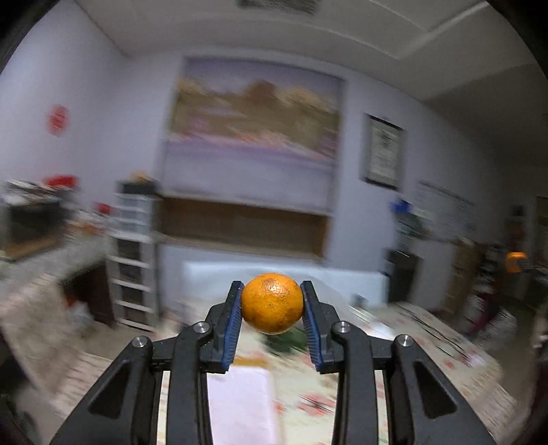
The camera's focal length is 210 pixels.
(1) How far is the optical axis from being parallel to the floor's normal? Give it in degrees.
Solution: About 83°
